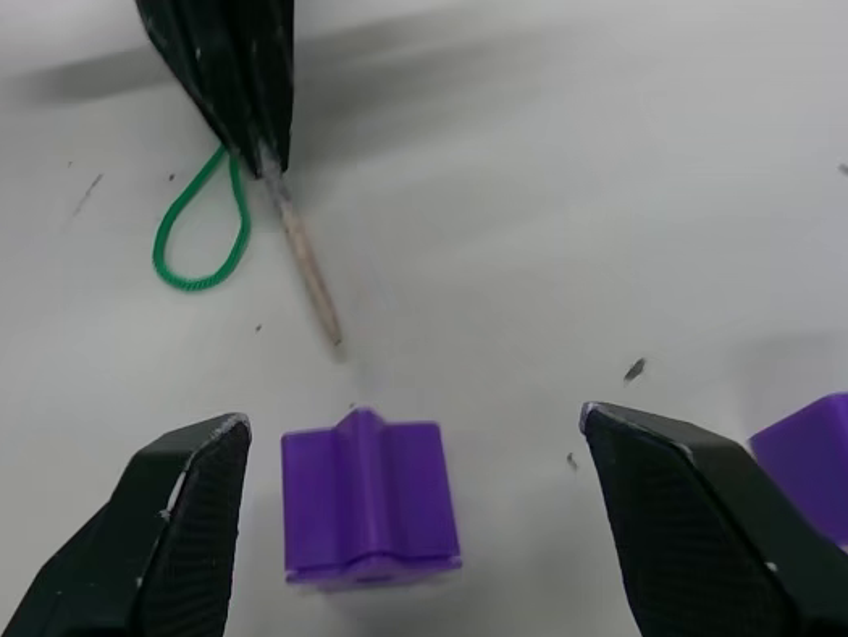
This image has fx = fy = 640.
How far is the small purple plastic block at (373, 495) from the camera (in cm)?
11.8
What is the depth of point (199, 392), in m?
0.155
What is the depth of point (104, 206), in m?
0.177
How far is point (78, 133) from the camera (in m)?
0.188
